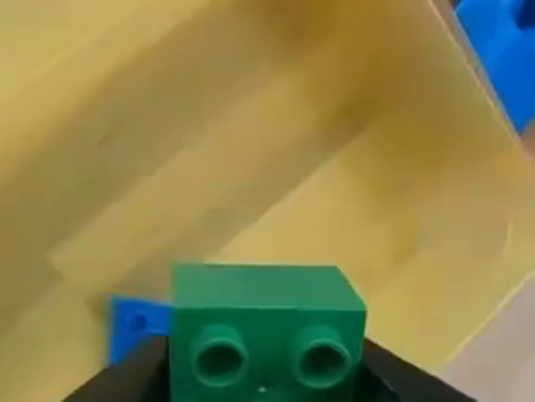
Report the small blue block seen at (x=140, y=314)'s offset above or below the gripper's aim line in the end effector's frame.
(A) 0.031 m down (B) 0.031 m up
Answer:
(A) 0.031 m down
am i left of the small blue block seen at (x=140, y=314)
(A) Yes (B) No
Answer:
(B) No
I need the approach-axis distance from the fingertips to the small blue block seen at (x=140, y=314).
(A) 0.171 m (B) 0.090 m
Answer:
(B) 0.090 m
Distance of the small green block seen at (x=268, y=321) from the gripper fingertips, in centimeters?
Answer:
2.4 cm.
